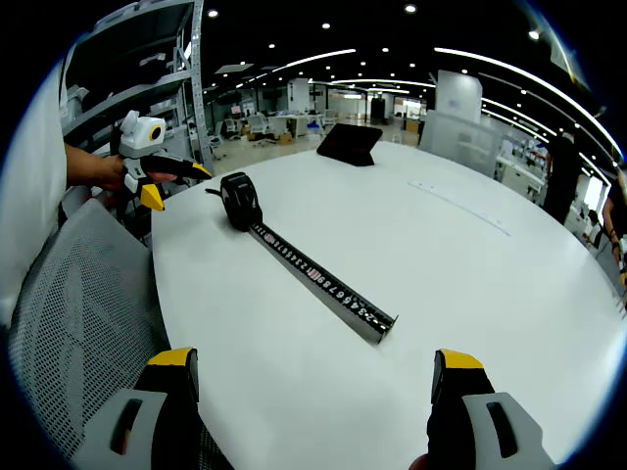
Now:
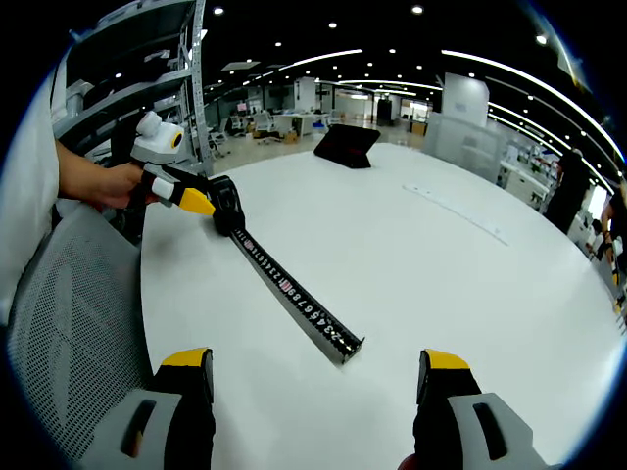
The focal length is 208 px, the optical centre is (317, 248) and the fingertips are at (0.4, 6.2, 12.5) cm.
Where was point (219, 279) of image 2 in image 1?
[241, 273]
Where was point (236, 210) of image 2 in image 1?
[253, 205]
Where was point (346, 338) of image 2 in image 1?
[380, 318]
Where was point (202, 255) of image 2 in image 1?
[220, 250]
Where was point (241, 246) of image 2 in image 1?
[261, 240]
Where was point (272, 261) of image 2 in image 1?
[297, 253]
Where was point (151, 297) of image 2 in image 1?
[169, 294]
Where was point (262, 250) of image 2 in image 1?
[285, 242]
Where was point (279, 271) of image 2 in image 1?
[306, 261]
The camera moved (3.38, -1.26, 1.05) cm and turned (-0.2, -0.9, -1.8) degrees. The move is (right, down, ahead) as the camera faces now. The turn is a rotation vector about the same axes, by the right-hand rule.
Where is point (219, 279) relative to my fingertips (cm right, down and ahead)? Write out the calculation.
Match in image 1: (241, 273)
Lens distortion: too large to triangulate
Estimated depth ~ 24.1 cm
Right of the camera ~ -12.3 cm
Down from the camera ~ 3.9 cm
Offset = (right, down, depth) - fingertips = (-12.3, 3.9, 24.1) - (0.4, 6.2, 12.5) = (-12.7, -2.3, 11.6) cm
Between the fingers? no
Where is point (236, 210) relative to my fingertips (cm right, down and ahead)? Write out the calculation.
Match in image 1: (253, 205)
Lens distortion: too large to triangulate
Estimated depth ~ 29.7 cm
Right of the camera ~ -12.3 cm
Down from the camera ~ -5.9 cm
Offset = (right, down, depth) - fingertips = (-12.3, -5.9, 29.7) - (0.4, 6.2, 12.5) = (-12.7, -12.1, 17.2) cm
Between the fingers? no
